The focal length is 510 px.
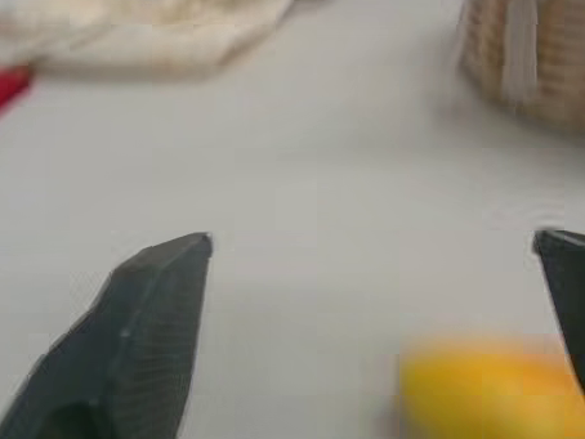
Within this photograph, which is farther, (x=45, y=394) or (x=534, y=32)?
(x=534, y=32)

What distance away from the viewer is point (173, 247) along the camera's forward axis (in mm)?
88

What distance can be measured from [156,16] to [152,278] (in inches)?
15.22

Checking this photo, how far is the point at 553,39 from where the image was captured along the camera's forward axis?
0.874 ft

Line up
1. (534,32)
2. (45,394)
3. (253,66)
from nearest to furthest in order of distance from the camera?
(45,394) → (534,32) → (253,66)

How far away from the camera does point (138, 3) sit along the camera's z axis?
1.365 feet

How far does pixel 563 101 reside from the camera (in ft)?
0.918

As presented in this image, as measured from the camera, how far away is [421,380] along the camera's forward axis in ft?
0.489

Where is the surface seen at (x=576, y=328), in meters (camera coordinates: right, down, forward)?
(0.048, 0.019, 0.084)

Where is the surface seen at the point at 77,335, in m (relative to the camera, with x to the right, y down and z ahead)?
(-0.027, 0.015, 0.065)

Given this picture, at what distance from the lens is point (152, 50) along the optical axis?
15.18 inches

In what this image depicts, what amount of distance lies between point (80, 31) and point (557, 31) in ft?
1.102

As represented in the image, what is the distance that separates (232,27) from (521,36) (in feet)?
0.714

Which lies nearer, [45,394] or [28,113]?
[45,394]

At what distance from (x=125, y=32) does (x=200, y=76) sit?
8.0cm

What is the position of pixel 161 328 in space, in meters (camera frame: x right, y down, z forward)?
(-0.018, 0.015, 0.072)

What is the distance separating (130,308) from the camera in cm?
6.7

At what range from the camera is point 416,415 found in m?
0.149

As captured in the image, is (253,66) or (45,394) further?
(253,66)

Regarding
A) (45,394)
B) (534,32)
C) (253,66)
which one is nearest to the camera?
(45,394)

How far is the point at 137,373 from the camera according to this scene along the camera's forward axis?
0.210 feet

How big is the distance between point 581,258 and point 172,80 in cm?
33.0
